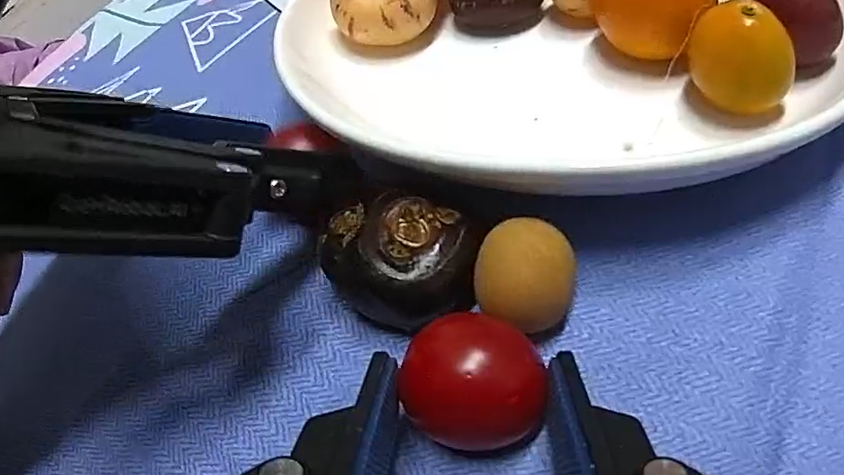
| closer: the white plate or the red fruit seen at <469, 378> | The red fruit. |
| grip width for the red fruit seen at <469, 378> | 32 millimetres. |
